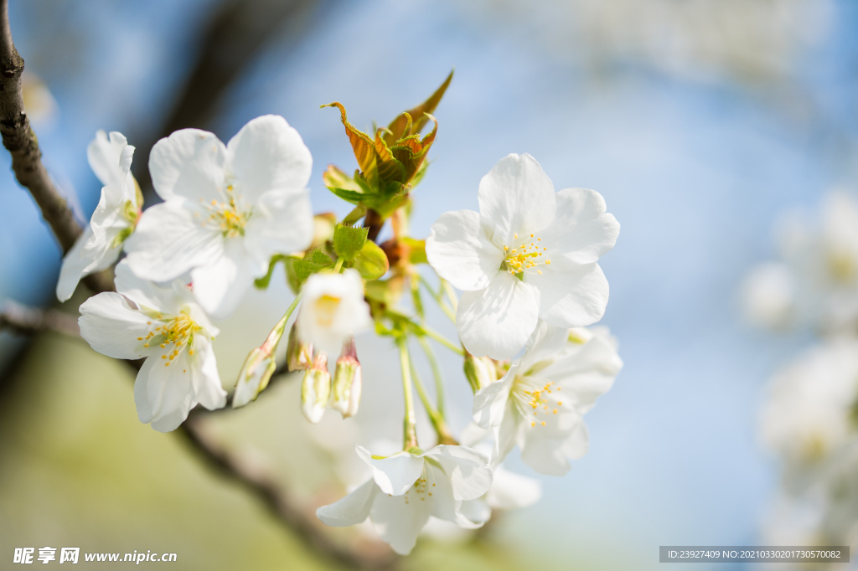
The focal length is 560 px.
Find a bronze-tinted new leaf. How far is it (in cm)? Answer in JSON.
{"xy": [416, 115], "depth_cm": 11.5}
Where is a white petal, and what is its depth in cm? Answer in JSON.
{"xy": [171, 243], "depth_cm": 9.3}
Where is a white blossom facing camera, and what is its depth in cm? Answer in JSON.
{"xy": [524, 258], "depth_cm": 10.9}
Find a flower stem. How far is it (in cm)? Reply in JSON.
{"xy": [408, 398], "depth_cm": 11.5}
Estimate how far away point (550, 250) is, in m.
0.11
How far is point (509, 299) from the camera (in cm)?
10.4
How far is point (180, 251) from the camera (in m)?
0.09
